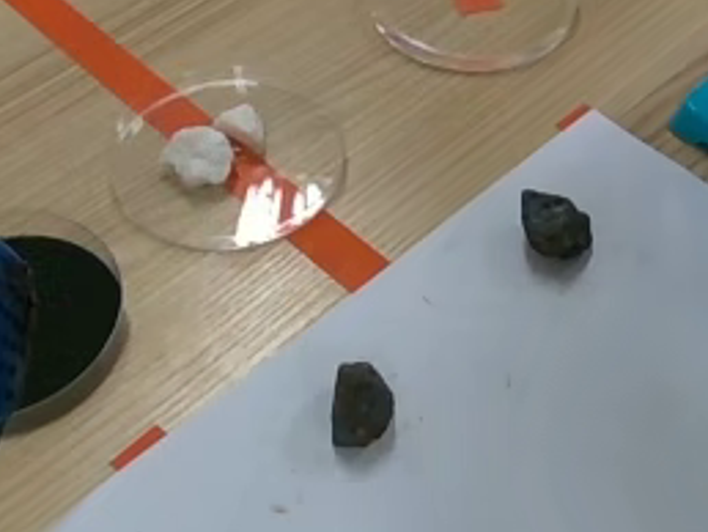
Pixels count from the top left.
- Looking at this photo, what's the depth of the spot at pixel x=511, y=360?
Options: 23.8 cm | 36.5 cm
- 36.5 cm
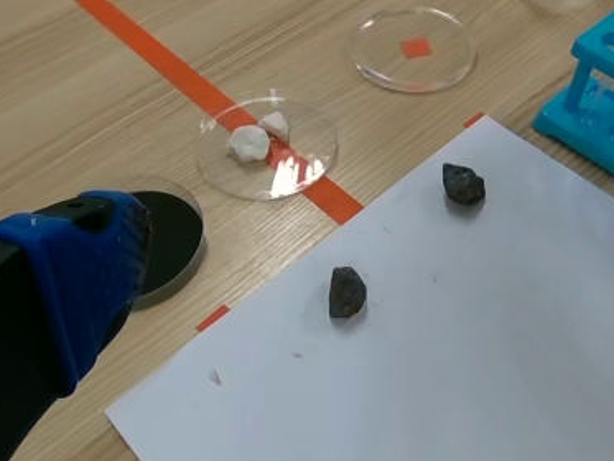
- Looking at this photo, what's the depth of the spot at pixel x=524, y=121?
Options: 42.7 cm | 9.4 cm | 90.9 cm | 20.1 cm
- 42.7 cm
